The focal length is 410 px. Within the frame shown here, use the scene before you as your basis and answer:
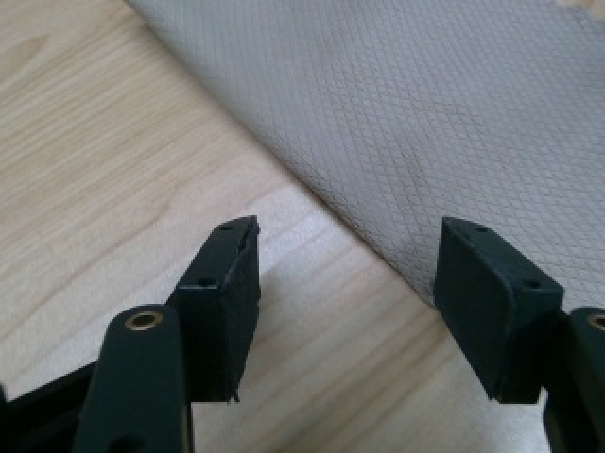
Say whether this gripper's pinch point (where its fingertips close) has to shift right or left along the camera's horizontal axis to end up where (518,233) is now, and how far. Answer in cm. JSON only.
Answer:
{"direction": "right", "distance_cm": 5.1}

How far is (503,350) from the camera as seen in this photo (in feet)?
0.224

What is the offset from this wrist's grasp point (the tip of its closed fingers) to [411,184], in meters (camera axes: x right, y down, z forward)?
(0.022, -0.021, 0.011)

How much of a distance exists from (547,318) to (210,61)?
13.0cm

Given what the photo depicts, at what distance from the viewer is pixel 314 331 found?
0.107 metres

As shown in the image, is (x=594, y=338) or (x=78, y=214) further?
(x=78, y=214)

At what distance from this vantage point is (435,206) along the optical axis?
121 mm

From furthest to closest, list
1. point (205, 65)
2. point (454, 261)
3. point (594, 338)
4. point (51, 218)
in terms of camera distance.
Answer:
point (205, 65), point (51, 218), point (454, 261), point (594, 338)

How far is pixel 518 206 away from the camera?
0.120 meters

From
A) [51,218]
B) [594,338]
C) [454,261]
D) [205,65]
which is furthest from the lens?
[205,65]

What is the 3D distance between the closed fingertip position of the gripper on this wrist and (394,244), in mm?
15

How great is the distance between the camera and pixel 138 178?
0.130 m

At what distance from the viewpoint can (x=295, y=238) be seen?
0.389ft

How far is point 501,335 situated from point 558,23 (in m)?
0.139

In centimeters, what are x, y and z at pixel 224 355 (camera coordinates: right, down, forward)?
(-1.4, 2.3, 7.2)

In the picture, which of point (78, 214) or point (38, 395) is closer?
point (38, 395)

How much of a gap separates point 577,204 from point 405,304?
0.200 feet

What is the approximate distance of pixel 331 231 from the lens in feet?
0.391

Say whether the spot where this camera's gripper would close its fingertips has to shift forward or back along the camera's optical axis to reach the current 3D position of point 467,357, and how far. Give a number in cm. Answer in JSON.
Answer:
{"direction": "back", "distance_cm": 3.4}

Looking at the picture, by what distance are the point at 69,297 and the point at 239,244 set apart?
0.062 meters

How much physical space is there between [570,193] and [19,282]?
0.532ft

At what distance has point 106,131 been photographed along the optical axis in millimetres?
138

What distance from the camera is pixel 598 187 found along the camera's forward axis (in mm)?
121

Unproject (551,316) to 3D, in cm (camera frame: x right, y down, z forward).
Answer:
(4.1, 1.5, 6.6)

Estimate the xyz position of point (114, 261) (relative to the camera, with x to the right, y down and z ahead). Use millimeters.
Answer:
(-54, 10, 118)

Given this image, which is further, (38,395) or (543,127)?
(543,127)

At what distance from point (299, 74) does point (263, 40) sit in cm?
2.2
